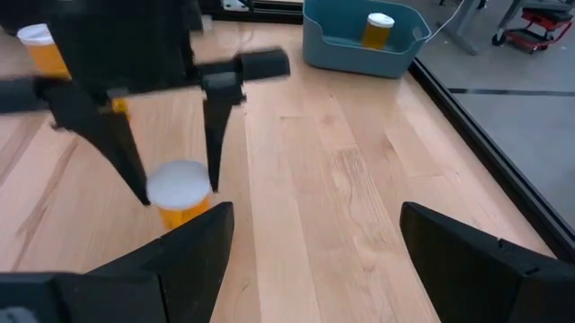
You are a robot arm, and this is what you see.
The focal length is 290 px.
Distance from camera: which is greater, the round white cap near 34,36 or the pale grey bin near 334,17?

the pale grey bin

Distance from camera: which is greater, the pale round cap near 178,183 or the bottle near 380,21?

the bottle

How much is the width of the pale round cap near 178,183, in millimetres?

~44 millimetres

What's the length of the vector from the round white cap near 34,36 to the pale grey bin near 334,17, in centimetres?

~45.3 centimetres

